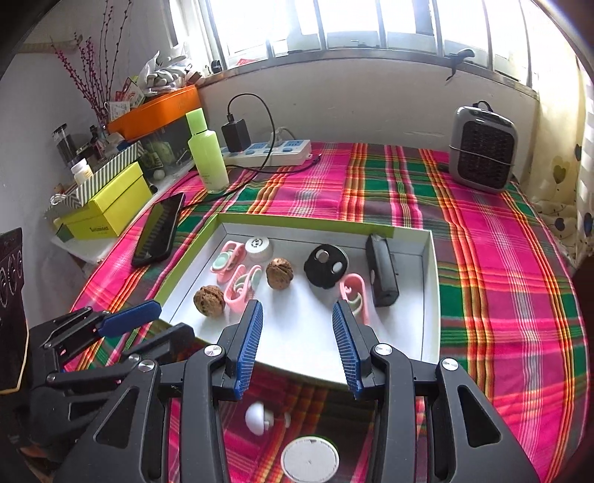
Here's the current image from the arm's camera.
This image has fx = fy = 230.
To narrow the gap between the pink clip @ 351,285 and the white cap @ 258,247 by nudging only the white cap @ 258,247, which side of the white cap @ 258,247 do you touch, right or left, in the camera's view?
Answer: left
Which piece, left or right, would the white cap @ 258,247 land in if the picture were sliced top to bottom at a point between the white cap @ 258,247 and the pink clip?
Answer: left
Is more or less of the box @ 110,210 found on the photo's left half than on its right half?
Answer: more
